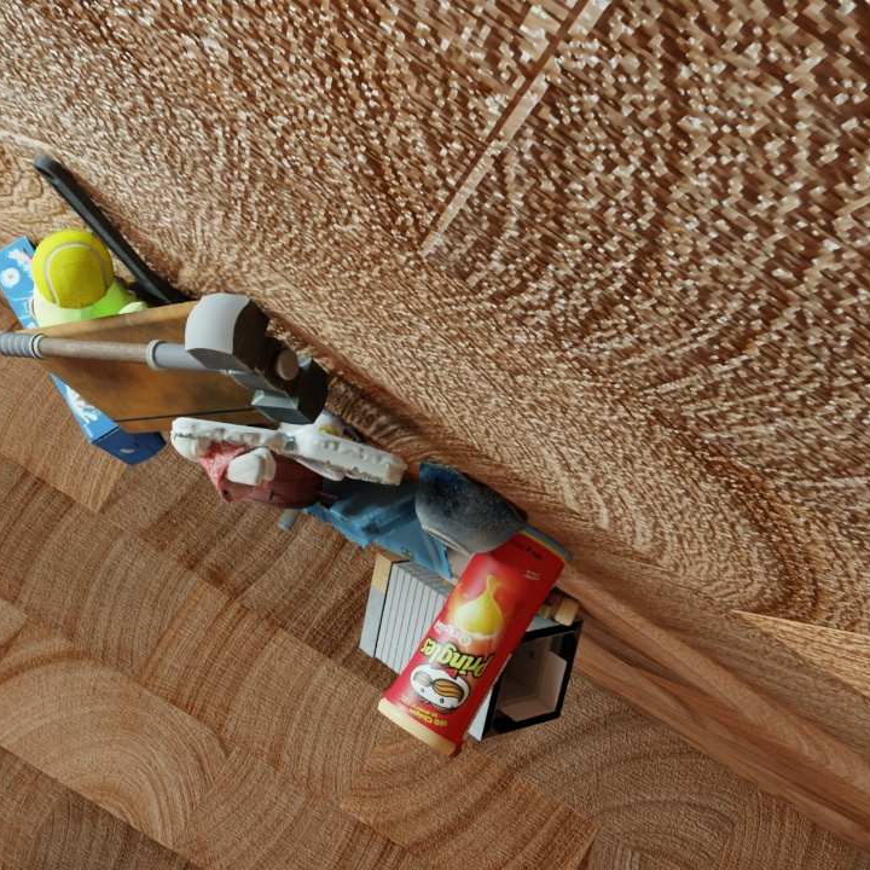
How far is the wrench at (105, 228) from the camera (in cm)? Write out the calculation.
Edges: (33, 160), (170, 304)
Physical size parallel to the image plane ≈ 15.2 cm
Size in the image = √((170 − 33)² + (304 − 160)²) = 199 px
Focal length ≈ 1110 px
Distance from the camera = focal length × physical size ÷ size in the image = 1110 × 15.2 ÷ 199 = 84.8 cm
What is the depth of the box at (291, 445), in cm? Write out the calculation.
Edges: (171, 430), (405, 463)
Physical size parallel to the image plane ≈ 19.9 cm
Size in the image = √((405 − 171)² + (463 − 430)²) = 236 px
Distance from the camera = focal length × physical size ÷ size in the image = 1110 × 19.9 ÷ 236 = 93.6 cm
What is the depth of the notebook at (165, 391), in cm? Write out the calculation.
Edges: (42, 361), (280, 344)
Physical size parallel to the image plane ≈ 20.9 cm
Size in the image = √((280 − 42)² + (361 − 344)²) = 239 px
Distance from the camera = focal length × physical size ÷ size in the image = 1110 × 20.9 ÷ 239 = 97.1 cm
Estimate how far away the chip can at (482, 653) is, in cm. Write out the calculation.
Edges: (541, 532), (412, 735)
Physical size parallel to the image plane ≈ 22.2 cm
Size in the image = √((541 − 412)² + (735 − 532)²) = 241 px
Distance from the camera = focal length × physical size ÷ size in the image = 1110 × 22.2 ÷ 241 = 102.2 cm
